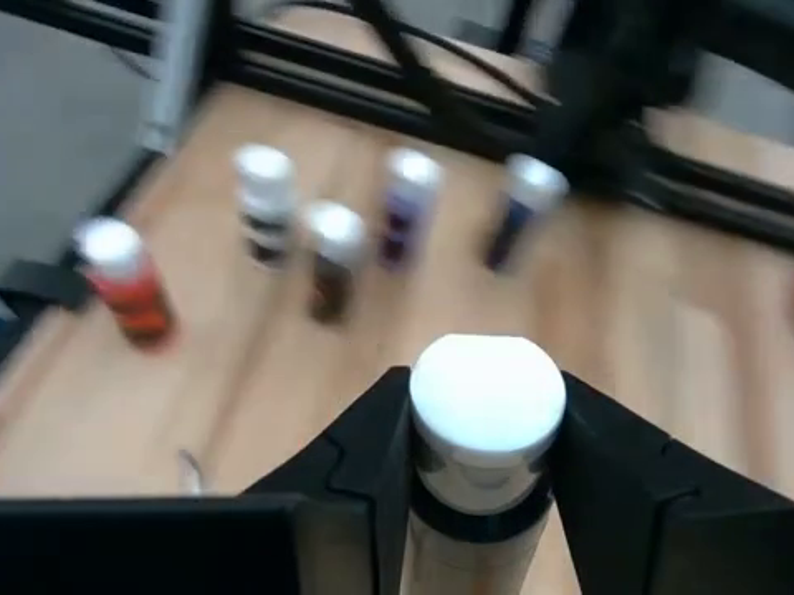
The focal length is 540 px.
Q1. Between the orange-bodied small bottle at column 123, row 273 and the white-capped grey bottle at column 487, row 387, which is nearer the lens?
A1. white-capped grey bottle

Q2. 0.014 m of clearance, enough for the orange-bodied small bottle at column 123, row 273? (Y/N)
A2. N

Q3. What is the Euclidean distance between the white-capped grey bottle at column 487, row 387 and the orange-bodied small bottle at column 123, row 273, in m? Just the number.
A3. 0.266

